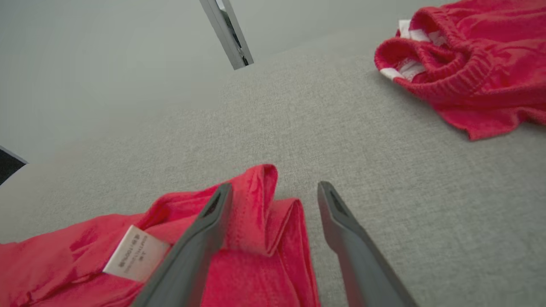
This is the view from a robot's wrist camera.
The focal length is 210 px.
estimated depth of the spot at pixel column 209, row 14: 539 millimeters
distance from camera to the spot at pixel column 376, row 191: 133 millimeters
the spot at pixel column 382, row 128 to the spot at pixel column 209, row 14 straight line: 563 millimeters
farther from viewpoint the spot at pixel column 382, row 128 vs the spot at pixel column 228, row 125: The spot at pixel column 228, row 125
